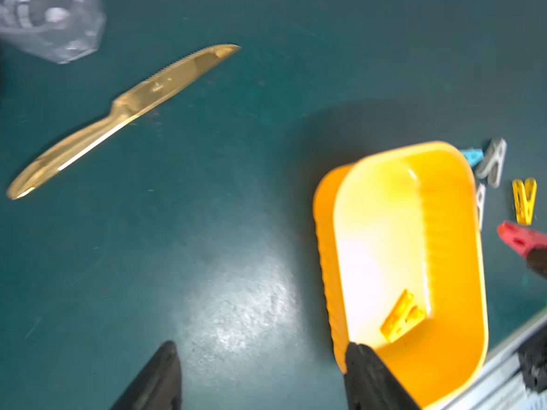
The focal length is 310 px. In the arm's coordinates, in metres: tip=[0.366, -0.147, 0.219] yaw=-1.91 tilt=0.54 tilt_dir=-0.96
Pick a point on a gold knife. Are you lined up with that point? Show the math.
Gold knife: at (152, 91)
Going straight down, the gripper lands at: (195, 238)
Gap right in the image ≈ -0.035 m
Gap up in the image ≈ 0.123 m
Image right, in the arm's axes = (cos(yaw), sin(yaw)) = (cos(-1.91), sin(-1.91)) = (-0.333, -0.943)
Image up, in the arm's axes = (-sin(yaw), cos(yaw)) = (0.943, -0.333)
Move = gap right * image right + gap up * image up = -0.035 * (-0.333, -0.943) + 0.123 * (0.943, -0.333) = (0.128, -0.008) m
Goal = tip + move = (0.366, -0.147) + (0.128, -0.008) = (0.494, -0.155) m
Length of the move = sqrt(0.128^2 + (-0.008)^2) = 0.128 m
Lined up (within 0.02 m)? 0.128 >= 0.02, so no
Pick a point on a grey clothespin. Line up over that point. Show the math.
Grey clothespin: at (488, 171)
Going straight down, the gripper lands at: (195, 238)
Gap right in the image ≈ 0.367 m
Gap up in the image ≈ 0.059 m
Image right, in the arm's axes = (cos(yaw), sin(yaw)) = (cos(-1.91), sin(-1.91)) = (-0.333, -0.943)
Image up, in the arm's axes = (-sin(yaw), cos(yaw)) = (0.943, -0.333)
Move = gap right * image right + gap up * image up = 0.367 * (-0.333, -0.943) + 0.059 * (0.943, -0.333) = (-0.067, -0.366) m
Goal = tip + move = (0.366, -0.147) + (-0.067, -0.366) = (0.299, -0.513) m
Length of the move = sqrt((-0.067)^2 + (-0.366)^2) = 0.372 m
Lined up before moving (within 0.02 m)? 0.372 >= 0.02, so no
